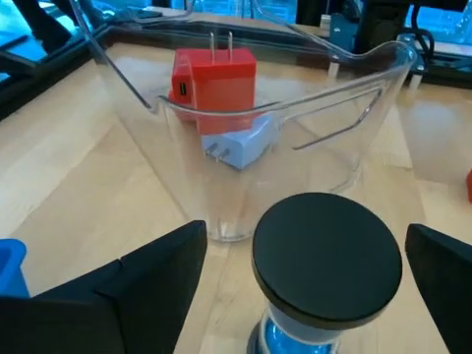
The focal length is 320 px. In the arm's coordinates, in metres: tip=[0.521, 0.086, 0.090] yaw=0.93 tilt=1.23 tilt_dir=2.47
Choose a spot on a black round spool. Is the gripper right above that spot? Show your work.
Black round spool: pixel (326, 258)
Where the gripper would land: (304, 235)
Offset right in the picture ≈ 0.005 m
Offset up in the picture ≈ -0.015 m
Picture right, in the arm's axes = (cos(yaw), sin(yaw)) = (cos(0.93), sin(0.93)) = (0.598, 0.802)
Picture up, in the arm's axes = (-sin(yaw), cos(yaw)) = (-0.802, 0.598)
Move = offset right × picture right + offset up × picture up = 0.005 × (0.598, 0.802) + (-0.015) × (-0.802, 0.598) = (0.015, -0.005) m
New position = tip + move = (0.521, 0.086) + (0.015, -0.005) = (0.536, 0.081) m
Distance to move = √(0.015² + (-0.005)²) = 0.016 m
Lined up (within 0.02 m)? 0.016 < 0.02, so yes
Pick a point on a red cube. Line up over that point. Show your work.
Red cube: pixel (215, 88)
Where the gripper would land: (304, 235)
Offset right in the picture ≈ -0.052 m
Offset up in the picture ≈ 0.145 m
Picture right, in the arm's axes = (cos(yaw), sin(yaw)) = (cos(0.93), sin(0.93)) = (0.598, 0.802)
Picture up, in the arm's axes = (-sin(yaw), cos(yaw)) = (-0.802, 0.598)
Move = offset right × picture right + offset up × picture up = -0.052 × (0.598, 0.802) + 0.145 × (-0.802, 0.598) = (-0.147, 0.045) m
New position = tip + move = (0.521, 0.086) + (-0.147, 0.045) = (0.374, 0.131) m
Distance to move = √((-0.147)² + 0.045²) = 0.154 m
Already lined up (within 0.02 m)? 0.154 ≥ 0.02, so no
